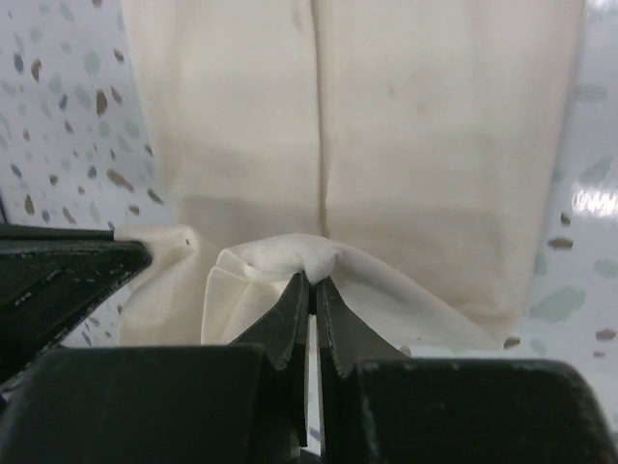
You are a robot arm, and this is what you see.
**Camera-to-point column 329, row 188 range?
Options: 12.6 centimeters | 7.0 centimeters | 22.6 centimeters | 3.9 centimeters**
22.6 centimeters

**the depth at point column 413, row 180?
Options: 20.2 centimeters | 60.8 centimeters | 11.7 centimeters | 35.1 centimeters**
20.2 centimeters

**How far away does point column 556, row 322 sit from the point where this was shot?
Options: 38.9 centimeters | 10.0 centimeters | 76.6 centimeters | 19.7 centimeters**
19.7 centimeters

